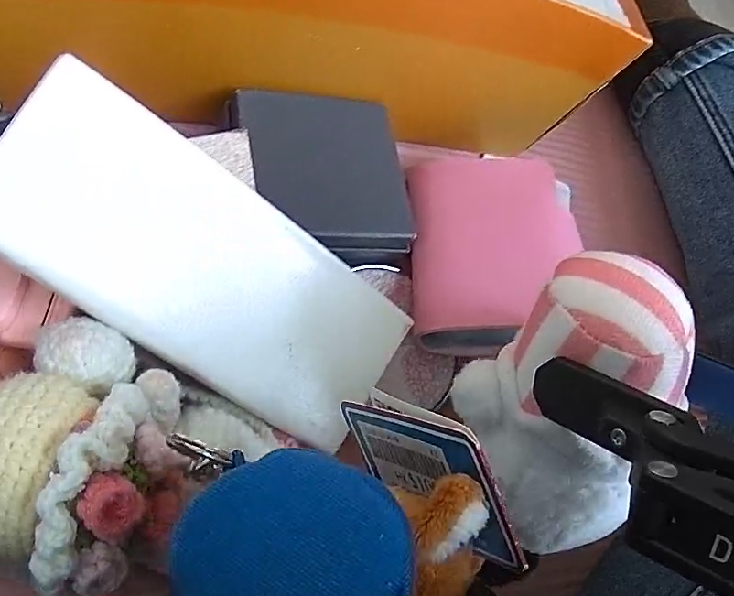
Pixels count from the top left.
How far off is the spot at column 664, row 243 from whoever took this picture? 0.417 meters
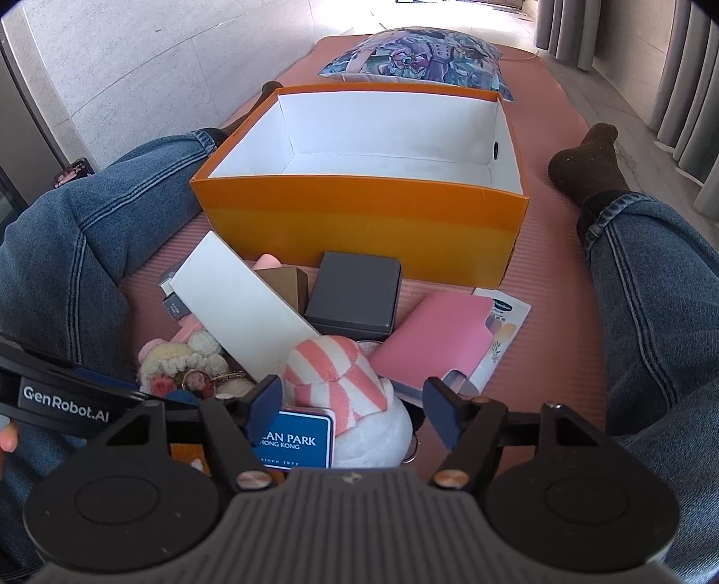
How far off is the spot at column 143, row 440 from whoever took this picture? 0.072 meters
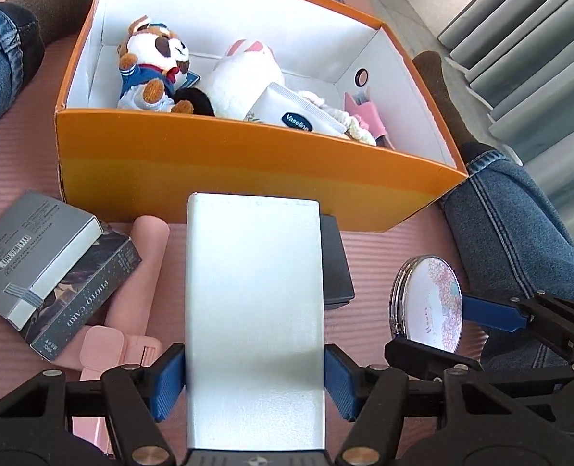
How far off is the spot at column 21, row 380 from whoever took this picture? 0.166 meters
